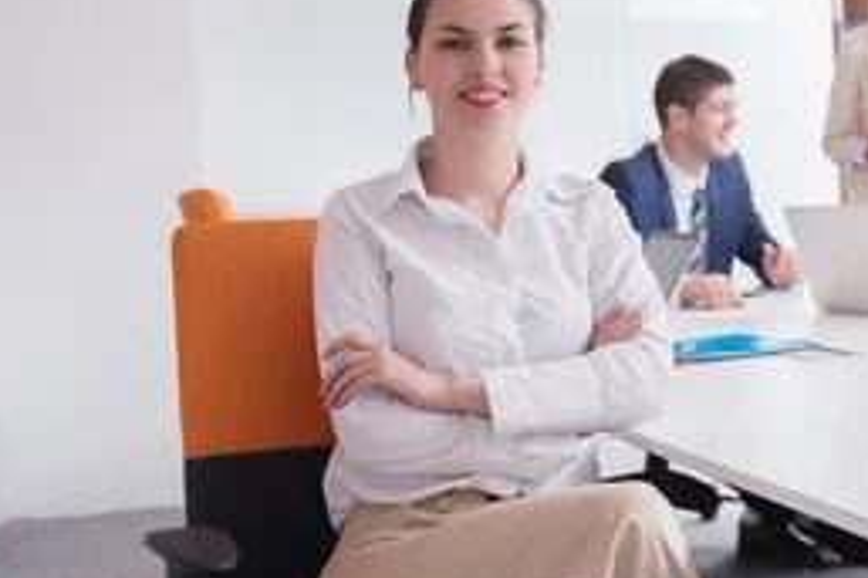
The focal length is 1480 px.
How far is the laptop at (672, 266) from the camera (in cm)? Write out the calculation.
Opposite edges: (667, 231), (667, 301)
Real size ≈ 17.0 cm
Apparent size = 301 − 231 = 70 px
Distance from the camera = focal length × real size ÷ apparent size = 1480 × 17.0 ÷ 70 = 359.4 cm
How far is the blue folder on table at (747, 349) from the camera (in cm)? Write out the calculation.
Opposite edges: (673, 355), (814, 340)
Real size ≈ 28.1 cm
Apparent size = √((814 − 673)² + (355 − 340)²) = 142 px
Distance from the camera = focal length × real size ÷ apparent size = 1480 × 28.1 ÷ 142 = 292.9 cm
